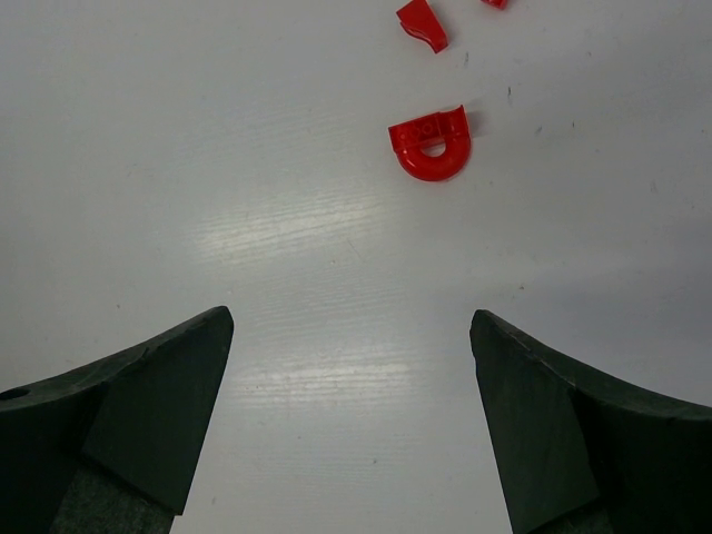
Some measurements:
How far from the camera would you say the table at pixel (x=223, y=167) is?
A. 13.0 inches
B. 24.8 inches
A
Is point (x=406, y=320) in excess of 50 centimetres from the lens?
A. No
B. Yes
A
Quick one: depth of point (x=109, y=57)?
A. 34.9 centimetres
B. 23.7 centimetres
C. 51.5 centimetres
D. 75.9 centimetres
A
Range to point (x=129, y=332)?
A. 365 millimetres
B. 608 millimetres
A
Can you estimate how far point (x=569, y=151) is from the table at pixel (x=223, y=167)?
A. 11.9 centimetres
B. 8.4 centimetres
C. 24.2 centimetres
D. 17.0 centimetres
C
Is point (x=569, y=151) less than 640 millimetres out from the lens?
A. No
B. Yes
B
